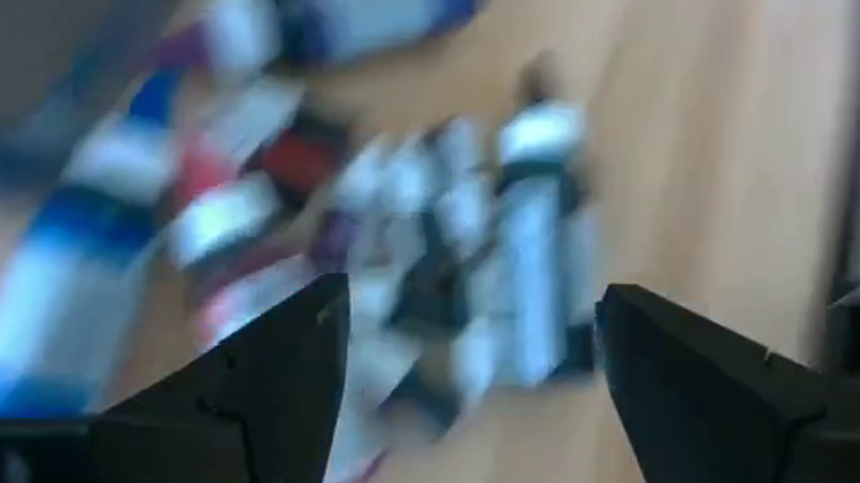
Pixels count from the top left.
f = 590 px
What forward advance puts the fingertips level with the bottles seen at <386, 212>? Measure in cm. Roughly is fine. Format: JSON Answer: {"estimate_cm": 9}
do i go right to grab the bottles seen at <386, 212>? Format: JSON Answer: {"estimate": false}
